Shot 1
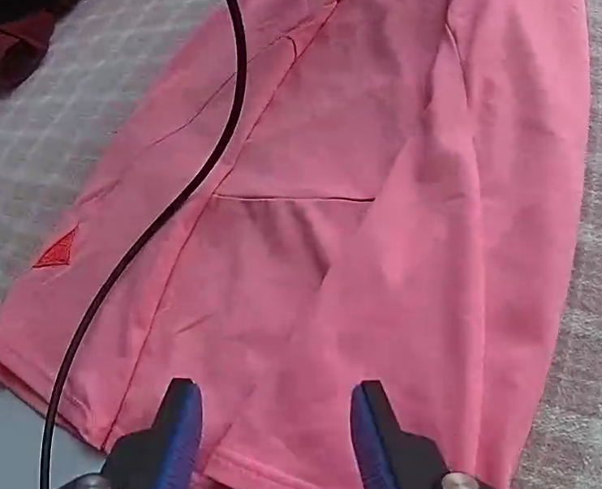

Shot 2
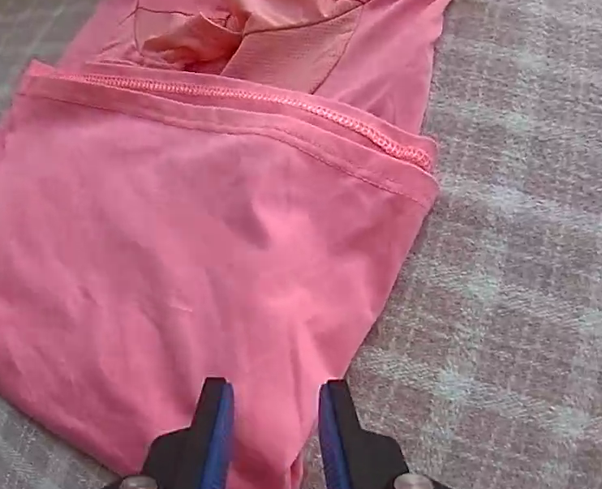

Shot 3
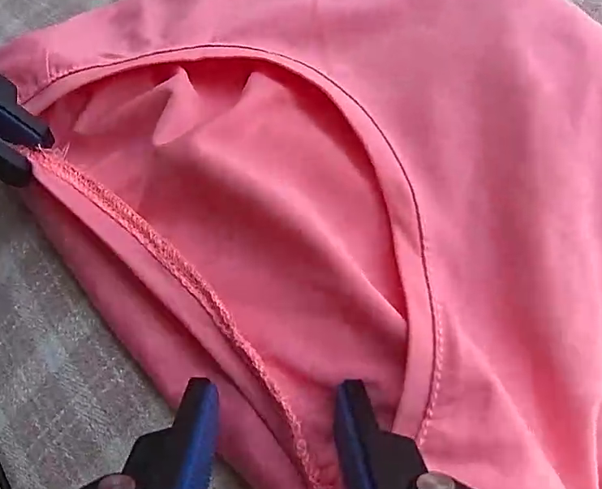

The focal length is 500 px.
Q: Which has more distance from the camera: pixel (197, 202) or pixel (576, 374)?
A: Pixel (197, 202), it's more distant.
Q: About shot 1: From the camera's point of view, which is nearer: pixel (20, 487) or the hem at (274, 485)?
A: The hem at (274, 485) is closer to the camera.
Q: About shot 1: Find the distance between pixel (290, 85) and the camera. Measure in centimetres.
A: Approximately 27.4 centimetres.
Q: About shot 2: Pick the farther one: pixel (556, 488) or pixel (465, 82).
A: Pixel (465, 82) is further.
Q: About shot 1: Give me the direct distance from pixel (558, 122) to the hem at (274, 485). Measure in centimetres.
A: Looks like 20.0 centimetres.
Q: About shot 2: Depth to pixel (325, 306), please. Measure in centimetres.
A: 20.2 centimetres or so.
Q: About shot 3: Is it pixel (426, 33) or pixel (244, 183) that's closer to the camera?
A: Should be pixel (244, 183).
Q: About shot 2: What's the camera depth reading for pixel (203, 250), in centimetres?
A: Close to 21.7 centimetres.
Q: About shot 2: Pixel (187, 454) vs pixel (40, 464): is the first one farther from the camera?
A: no
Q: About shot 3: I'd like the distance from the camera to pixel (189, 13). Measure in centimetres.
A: I'd say 19.2 centimetres.
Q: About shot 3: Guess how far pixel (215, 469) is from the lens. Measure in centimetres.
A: About 15.0 centimetres from the camera.
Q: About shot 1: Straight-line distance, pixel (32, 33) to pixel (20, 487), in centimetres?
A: Best guess: 42.8 centimetres.
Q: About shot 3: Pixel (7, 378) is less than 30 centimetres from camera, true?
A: yes
